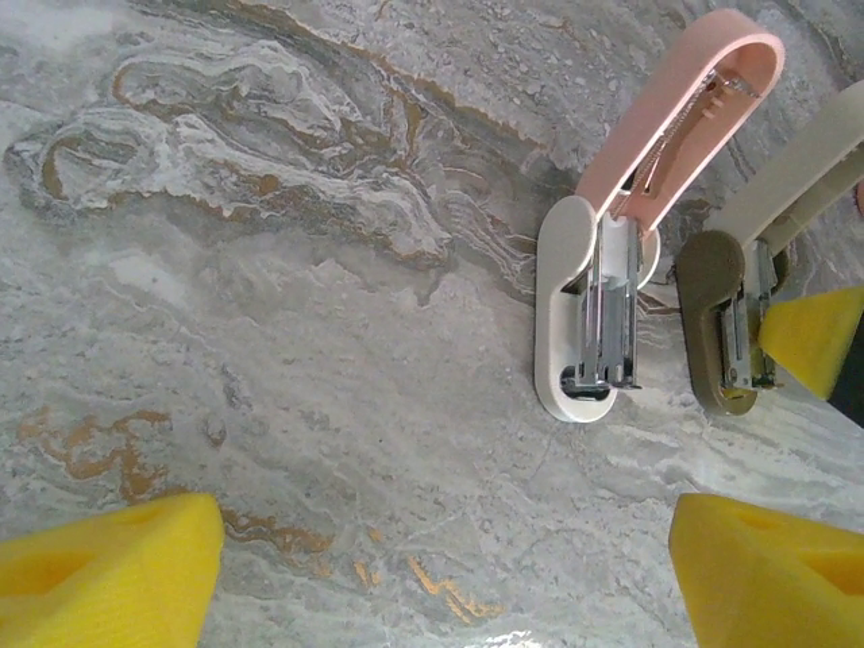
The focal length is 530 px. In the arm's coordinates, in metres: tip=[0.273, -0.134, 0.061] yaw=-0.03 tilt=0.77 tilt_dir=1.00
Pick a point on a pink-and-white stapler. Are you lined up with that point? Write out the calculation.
Pink-and-white stapler: pixel (590, 317)
Where the gripper would land if lowered straight down: (363, 494)
Offset right in the image ≈ 0.062 m
Offset up in the image ≈ 0.048 m
Image right, in the arm's axes = (cos(yaw), sin(yaw)) = (cos(-0.03), sin(-0.03)) = (1.000, -0.030)
Image up, in the arm's axes = (-sin(yaw), cos(yaw)) = (0.030, 1.000)
Move = offset right × image right + offset up × image up = 0.062 × (1.000, -0.030) + 0.048 × (0.030, 1.000) = (0.063, 0.046) m
New position = tip + move = (0.273, -0.134) + (0.063, 0.046) = (0.336, -0.088) m
Distance to move = √(0.063² + 0.046²) = 0.078 m
Lined up (within 0.02 m)? 0.078 ≥ 0.02, so no
